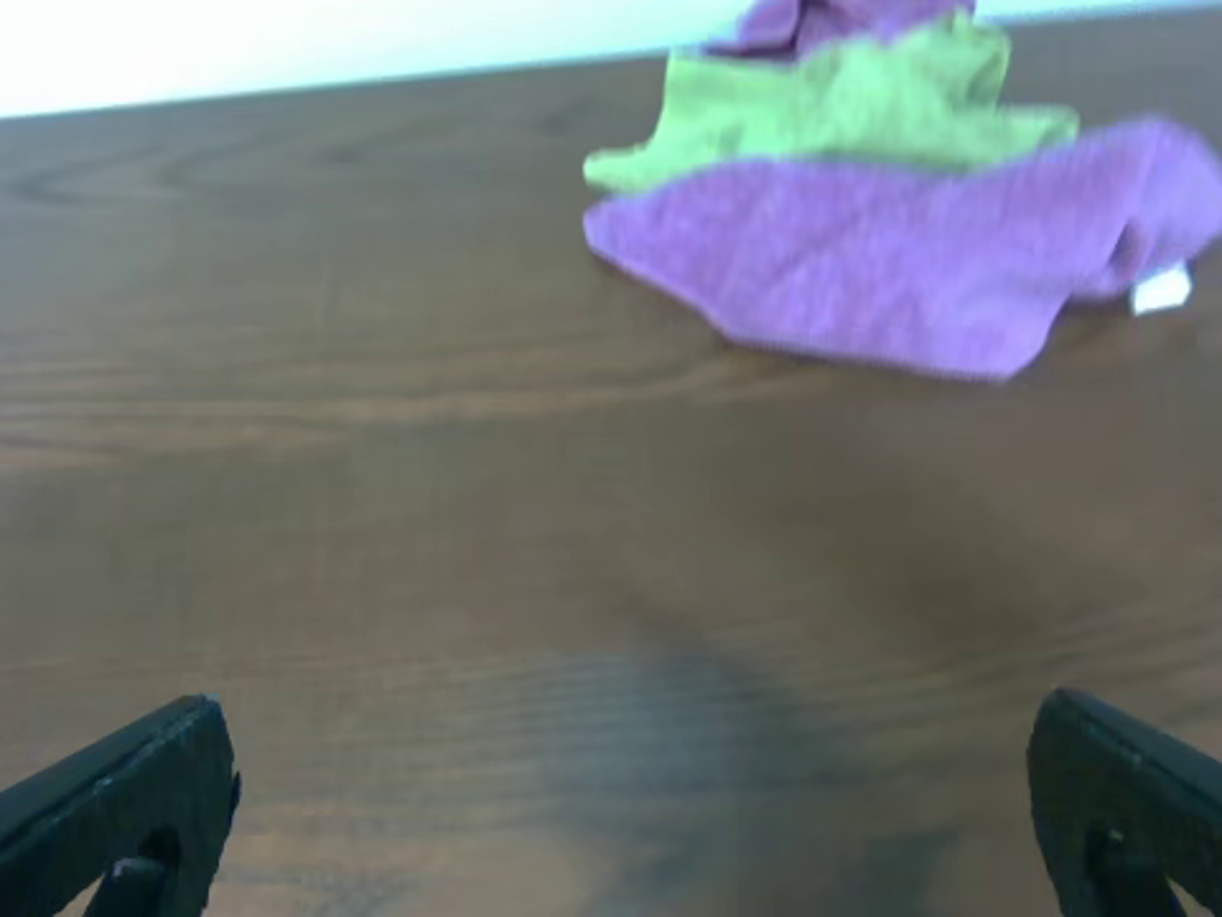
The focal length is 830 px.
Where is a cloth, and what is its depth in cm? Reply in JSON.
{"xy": [894, 266], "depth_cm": 33.0}
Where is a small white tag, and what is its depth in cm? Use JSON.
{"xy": [1162, 291], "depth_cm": 37.0}
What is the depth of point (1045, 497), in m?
0.31
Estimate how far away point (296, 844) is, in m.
0.24
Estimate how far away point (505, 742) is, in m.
0.26
